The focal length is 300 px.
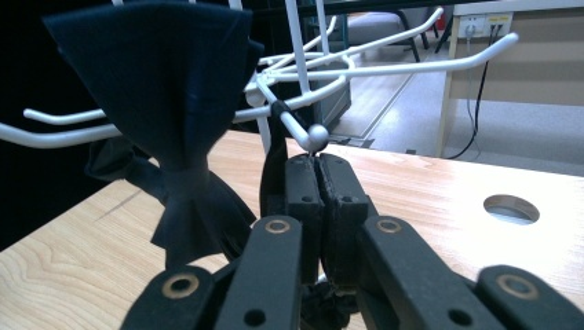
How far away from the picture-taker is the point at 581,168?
1269 millimetres

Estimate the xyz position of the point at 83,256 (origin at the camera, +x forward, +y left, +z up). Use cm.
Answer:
(35.6, 24.9, -11.0)

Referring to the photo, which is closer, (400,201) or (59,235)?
(400,201)

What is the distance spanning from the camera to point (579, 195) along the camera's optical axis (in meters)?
0.320

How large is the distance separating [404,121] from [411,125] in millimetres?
72

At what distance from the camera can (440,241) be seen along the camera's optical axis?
11.71 inches

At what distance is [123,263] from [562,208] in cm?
47.7

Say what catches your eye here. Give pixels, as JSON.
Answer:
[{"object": "bow tie", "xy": [172, 103]}]

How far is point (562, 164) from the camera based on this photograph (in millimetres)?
1308

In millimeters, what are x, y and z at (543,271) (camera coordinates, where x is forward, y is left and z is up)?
(254, -215, -92)

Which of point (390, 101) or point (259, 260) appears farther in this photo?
point (390, 101)

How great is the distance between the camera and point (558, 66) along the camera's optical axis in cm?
108.0

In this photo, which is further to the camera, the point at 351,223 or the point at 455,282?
the point at 351,223

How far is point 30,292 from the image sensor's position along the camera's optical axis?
1.054 ft

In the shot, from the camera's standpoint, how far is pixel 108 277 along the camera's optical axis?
1.057 feet

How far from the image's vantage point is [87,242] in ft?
1.231

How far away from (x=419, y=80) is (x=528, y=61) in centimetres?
136.4

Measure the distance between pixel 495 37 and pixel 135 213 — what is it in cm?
132.4
